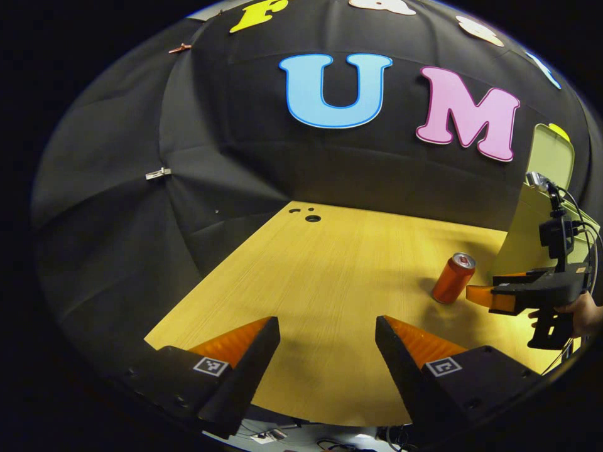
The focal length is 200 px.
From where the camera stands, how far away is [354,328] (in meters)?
0.29

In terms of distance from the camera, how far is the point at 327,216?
2.278ft

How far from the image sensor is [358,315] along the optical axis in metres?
0.32

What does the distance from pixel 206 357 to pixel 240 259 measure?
0.41m

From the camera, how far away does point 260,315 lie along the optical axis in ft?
1.05

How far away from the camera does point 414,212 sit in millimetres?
618

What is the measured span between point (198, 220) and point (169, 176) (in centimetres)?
21.7

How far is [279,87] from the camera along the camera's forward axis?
0.49m

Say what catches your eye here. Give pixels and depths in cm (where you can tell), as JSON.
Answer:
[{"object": "pop can", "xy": [453, 278], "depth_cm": 28.3}, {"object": "wooden table", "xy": [325, 276], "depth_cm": 42.0}, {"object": "pale green garbage bin", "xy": [526, 233]}]

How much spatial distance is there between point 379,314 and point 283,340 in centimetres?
17.9

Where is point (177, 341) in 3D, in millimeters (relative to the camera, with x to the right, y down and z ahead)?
(-225, 220, 244)

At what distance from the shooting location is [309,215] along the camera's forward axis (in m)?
0.71

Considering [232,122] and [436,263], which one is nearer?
[436,263]

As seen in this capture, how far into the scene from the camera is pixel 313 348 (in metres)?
0.26

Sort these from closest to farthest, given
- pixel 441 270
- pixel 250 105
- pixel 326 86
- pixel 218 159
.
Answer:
pixel 441 270 < pixel 326 86 < pixel 250 105 < pixel 218 159

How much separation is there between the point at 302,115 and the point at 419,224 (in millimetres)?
579

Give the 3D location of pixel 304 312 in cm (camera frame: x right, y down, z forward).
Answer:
(0.3, 17.6, 32.9)

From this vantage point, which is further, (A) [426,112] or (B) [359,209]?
(B) [359,209]
